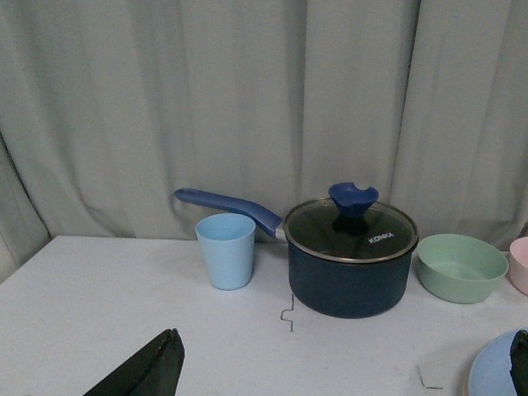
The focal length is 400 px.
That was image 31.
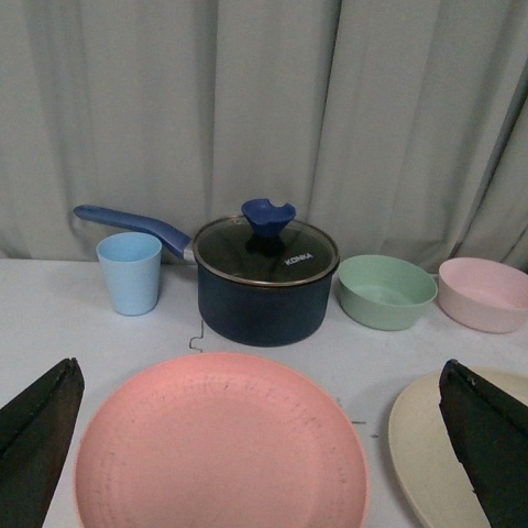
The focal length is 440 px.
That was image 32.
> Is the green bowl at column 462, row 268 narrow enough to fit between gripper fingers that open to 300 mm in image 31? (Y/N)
Y
